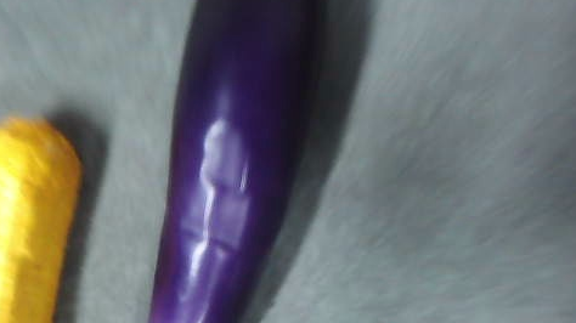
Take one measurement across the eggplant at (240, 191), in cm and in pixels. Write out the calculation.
Actual size ≈ 4.2 cm
Endpoints: (169, 179), (287, 199)
Apparent size = sqrt((287 - 169)^2 + (199 - 179)^2) = 120 px
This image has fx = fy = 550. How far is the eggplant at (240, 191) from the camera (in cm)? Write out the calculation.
Distance = focal length * actual size / apparent size = 550 * 4.2 / 120 = 19.2 cm
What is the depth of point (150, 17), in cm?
22.7
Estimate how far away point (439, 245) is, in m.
0.195
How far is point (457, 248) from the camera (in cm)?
19.3
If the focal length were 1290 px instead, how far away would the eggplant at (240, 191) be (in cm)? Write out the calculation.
Distance = focal length * actual size / apparent size = 1290 * 4.2 / 120 = 45.1 cm
